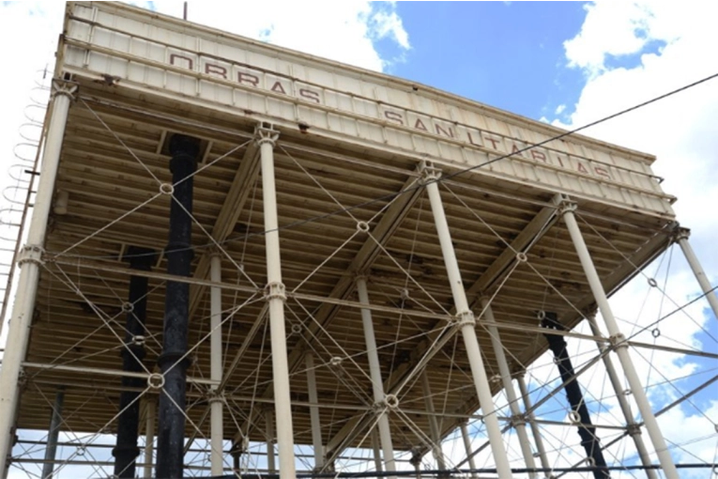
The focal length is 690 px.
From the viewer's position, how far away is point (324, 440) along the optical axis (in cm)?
3669

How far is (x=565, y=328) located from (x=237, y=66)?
55.9 feet

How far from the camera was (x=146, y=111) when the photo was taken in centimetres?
1691

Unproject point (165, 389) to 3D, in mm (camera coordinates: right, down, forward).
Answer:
(-4390, 3399, 15734)

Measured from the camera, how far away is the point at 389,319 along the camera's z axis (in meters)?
26.9

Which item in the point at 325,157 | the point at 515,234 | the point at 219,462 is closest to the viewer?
the point at 219,462

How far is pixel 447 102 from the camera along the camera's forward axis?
72.8 ft

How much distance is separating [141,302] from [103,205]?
3.24 m

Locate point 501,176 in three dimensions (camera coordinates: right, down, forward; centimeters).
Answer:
(429, -190, 2083)

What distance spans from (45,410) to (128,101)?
17450 mm

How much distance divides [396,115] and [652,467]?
11618mm

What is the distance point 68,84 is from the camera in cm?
1598

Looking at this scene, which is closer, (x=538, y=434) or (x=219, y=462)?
(x=219, y=462)

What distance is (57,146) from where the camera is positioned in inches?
603

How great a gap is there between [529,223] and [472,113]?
4117 millimetres

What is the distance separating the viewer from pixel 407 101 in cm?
2130

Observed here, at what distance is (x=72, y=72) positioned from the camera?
15.9 metres

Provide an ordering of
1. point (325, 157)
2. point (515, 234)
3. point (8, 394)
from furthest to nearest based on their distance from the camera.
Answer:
point (515, 234) > point (325, 157) > point (8, 394)

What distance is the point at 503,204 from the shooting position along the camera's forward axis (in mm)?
22125

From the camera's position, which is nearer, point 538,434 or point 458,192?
point 458,192

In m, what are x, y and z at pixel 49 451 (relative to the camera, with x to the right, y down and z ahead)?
(-10.58, 7.23, 23.67)

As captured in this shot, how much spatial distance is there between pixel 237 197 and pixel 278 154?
190 cm
